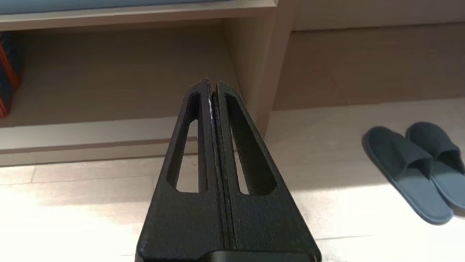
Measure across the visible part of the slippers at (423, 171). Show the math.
Real span ≈ 18.5 cm
Endpoints: (399, 192), (455, 144)
Span in pixels = √((455 - 399)² + (192 - 144)²) = 74 px
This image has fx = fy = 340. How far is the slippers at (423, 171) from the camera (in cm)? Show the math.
Depth = focal length × real span / span in pixels = 340 × 18.5 / 74 = 85.0 cm
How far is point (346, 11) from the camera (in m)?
1.22
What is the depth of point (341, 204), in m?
0.80
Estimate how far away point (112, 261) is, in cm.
71.4
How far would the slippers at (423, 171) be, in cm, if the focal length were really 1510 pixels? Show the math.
Depth = focal length × real span / span in pixels = 1510 × 18.5 / 74 = 377.5 cm
